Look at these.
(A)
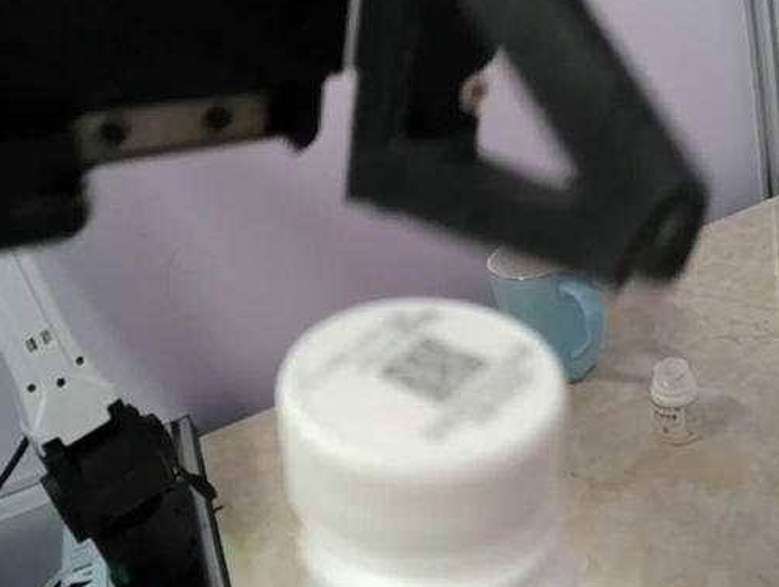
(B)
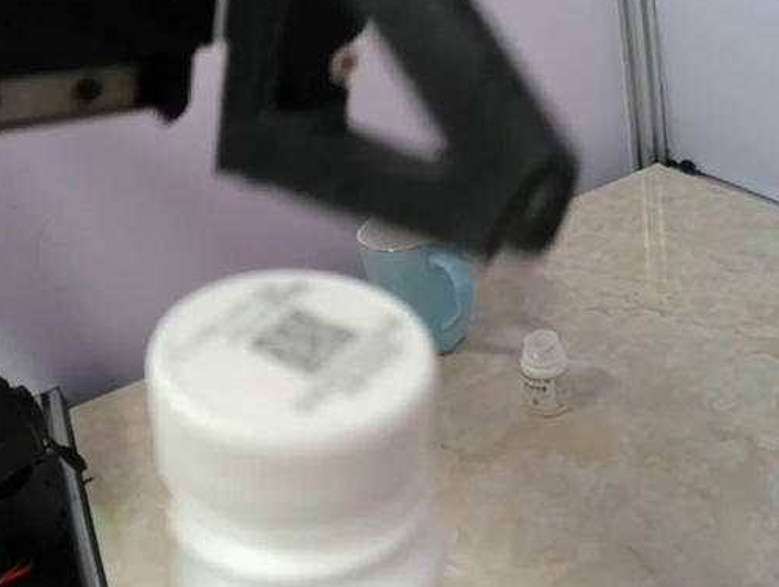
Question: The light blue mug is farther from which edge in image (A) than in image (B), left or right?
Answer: left

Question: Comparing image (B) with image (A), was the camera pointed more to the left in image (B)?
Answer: no

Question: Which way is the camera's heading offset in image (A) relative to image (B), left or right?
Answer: left

